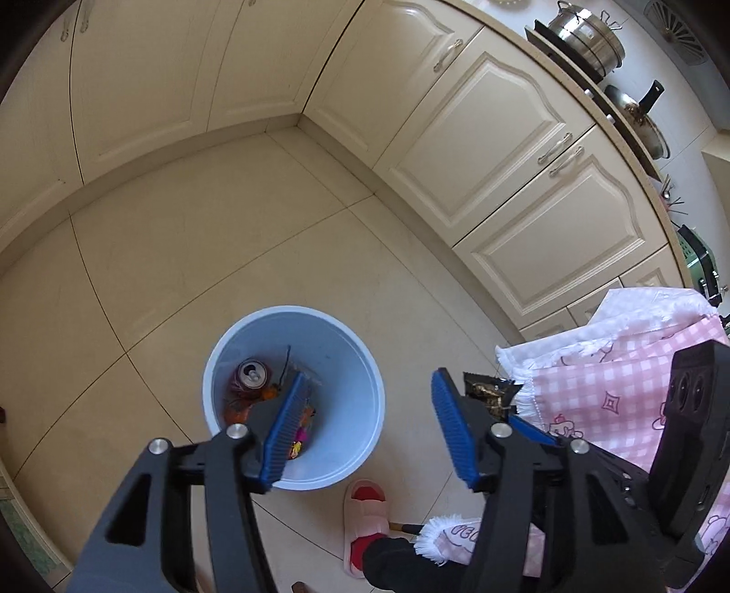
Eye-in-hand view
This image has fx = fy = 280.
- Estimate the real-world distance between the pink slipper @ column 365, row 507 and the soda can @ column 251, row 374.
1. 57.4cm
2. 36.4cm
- 2
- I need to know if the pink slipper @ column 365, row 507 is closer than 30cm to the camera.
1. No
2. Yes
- 1
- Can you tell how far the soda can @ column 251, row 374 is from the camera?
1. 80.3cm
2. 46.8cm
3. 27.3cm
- 2
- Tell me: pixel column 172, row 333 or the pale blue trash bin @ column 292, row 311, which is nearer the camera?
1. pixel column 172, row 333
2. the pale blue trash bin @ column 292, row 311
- 2
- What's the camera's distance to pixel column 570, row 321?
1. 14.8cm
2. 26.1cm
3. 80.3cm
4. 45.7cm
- 3
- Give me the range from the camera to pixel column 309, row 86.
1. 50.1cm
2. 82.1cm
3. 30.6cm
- 2
